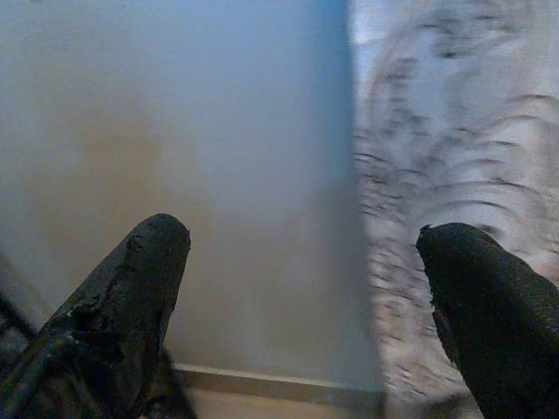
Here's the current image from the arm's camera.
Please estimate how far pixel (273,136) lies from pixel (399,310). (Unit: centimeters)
Somewhere around 24.6 centimeters.
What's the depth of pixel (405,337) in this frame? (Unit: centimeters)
The depth is 28.8 centimeters.
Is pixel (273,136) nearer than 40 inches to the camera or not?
yep
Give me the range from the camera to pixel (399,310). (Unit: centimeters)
Approximately 27.8 centimeters.
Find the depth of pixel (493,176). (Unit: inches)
9.1 inches or so.
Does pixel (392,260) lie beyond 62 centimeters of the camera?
nope
